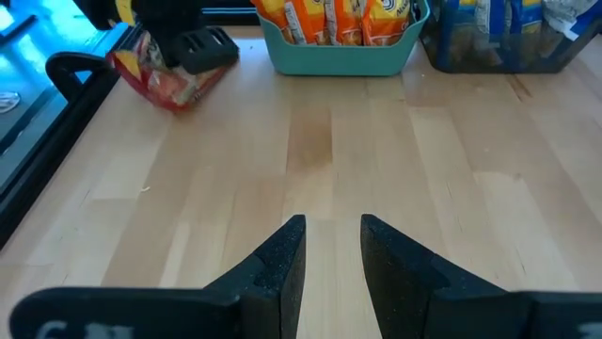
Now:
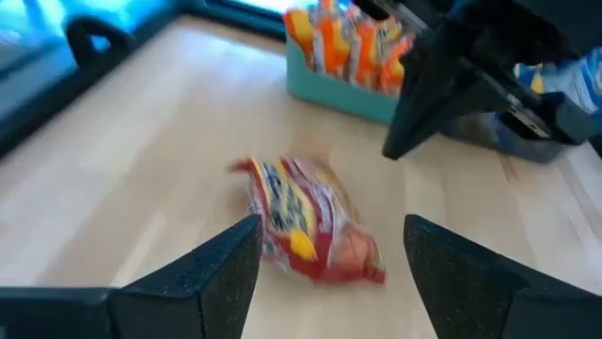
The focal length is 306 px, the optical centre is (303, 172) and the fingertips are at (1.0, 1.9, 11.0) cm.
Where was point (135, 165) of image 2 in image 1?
[149, 182]
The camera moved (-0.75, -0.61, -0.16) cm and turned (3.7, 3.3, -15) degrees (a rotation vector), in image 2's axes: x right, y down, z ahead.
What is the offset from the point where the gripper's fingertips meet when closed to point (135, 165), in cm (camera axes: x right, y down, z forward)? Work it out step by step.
Same point in image 1: (149, 182)
Lens distortion: small
With the camera's turn undone = (149, 182) rotated by (-3.7, -3.3, 15) degrees = (127, 158)
Disparity in x = 127 - 135 = -8 px, too small to triangulate
Estimated depth ≈ 29.6 cm
Right of the camera ≈ -16.4 cm
Down from the camera ≈ -0.7 cm
From the fingertips = (right, down, depth) - fingertips = (-16.4, -0.7, 29.6) - (1.0, 1.9, 11.0) = (-17.4, -2.6, 18.6) cm
If I closed now, would that point be between the fingertips? no
